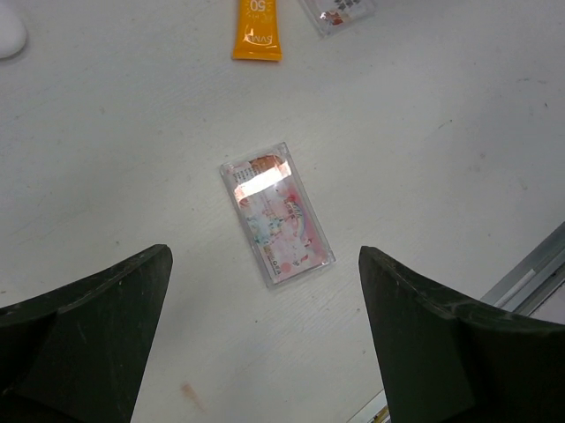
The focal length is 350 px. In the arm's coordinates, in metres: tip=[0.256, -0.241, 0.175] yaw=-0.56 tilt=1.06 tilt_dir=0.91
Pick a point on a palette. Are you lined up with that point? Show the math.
Palette: pixel (276, 211)
Spot straight below the gripper: (241, 264)
Gap right in the picture ≈ 0.029 m
Gap up in the picture ≈ 0.044 m
Picture right, in the arm's axes = (cos(yaw), sin(yaw)) = (cos(-0.56), sin(-0.56)) = (0.847, -0.531)
Picture up, in the arm's axes = (-sin(yaw), cos(yaw)) = (0.531, 0.847)
Move = gap right · picture right + gap up · picture up = 0.029 · (0.847, -0.531) + 0.044 · (0.531, 0.847) = (0.048, 0.022) m
New position = tip + move = (0.256, -0.241) + (0.048, 0.022) = (0.304, -0.219) m
Length of the move = √(0.048² + 0.022²) = 0.053 m
Lined up (within 0.02 m)? 0.053 ≥ 0.02, so no
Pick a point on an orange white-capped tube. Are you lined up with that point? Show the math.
Orange white-capped tube: pixel (257, 32)
Spot straight below the gripper: (241, 264)
Gap right in the picture ≈ 0.010 m
Gap up in the picture ≈ 0.213 m
Picture right, in the arm's axes = (cos(yaw), sin(yaw)) = (cos(-0.56), sin(-0.56)) = (0.847, -0.531)
Picture up, in the arm's axes = (-sin(yaw), cos(yaw)) = (0.531, 0.847)
Move = gap right · picture right + gap up · picture up = 0.010 · (0.847, -0.531) + 0.213 · (0.531, 0.847) = (0.122, 0.175) m
New position = tip + move = (0.256, -0.241) + (0.122, 0.175) = (0.378, -0.066) m
Length of the move = √(0.122² + 0.175²) = 0.213 m
Lined up (within 0.02 m)? 0.213 ≥ 0.02, so no
